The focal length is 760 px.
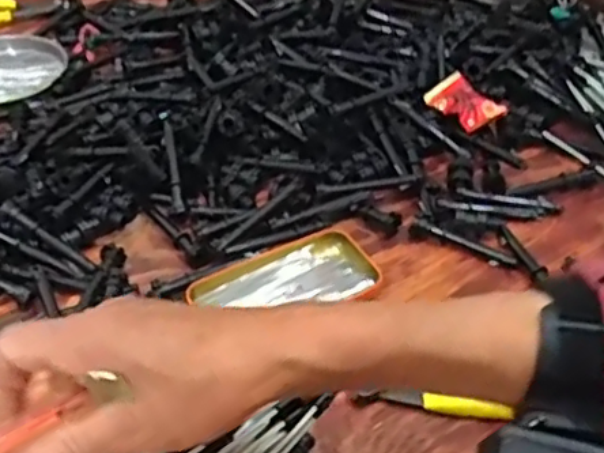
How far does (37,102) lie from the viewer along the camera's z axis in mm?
825

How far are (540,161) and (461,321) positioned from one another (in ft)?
1.599

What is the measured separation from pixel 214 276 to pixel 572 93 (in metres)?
0.415

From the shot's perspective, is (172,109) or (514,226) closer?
(514,226)

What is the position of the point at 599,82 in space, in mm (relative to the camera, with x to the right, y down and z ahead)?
(289, -137, 757)

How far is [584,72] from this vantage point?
76.3 centimetres

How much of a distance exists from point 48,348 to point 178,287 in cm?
28.6

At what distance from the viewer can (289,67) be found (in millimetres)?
825

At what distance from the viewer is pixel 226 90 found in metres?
0.803

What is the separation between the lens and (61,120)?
766 mm

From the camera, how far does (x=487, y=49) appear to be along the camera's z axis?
873mm

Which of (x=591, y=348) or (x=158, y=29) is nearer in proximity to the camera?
(x=591, y=348)

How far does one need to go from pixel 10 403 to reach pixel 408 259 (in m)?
0.372

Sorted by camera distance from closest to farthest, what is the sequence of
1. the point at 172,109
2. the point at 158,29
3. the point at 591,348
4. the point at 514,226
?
the point at 591,348
the point at 514,226
the point at 172,109
the point at 158,29

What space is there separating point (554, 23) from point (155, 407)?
813mm

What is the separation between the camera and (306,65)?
0.812m

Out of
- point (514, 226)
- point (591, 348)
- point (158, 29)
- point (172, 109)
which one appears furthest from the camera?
point (158, 29)

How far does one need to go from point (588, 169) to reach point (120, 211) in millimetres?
436

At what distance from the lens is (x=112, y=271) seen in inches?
23.44

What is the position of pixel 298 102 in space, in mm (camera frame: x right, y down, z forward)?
(-3, -117, 756)

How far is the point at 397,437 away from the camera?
1.657 ft

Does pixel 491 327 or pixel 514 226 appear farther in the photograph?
pixel 514 226

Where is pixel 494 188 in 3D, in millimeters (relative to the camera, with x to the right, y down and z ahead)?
(178, -33, 706)
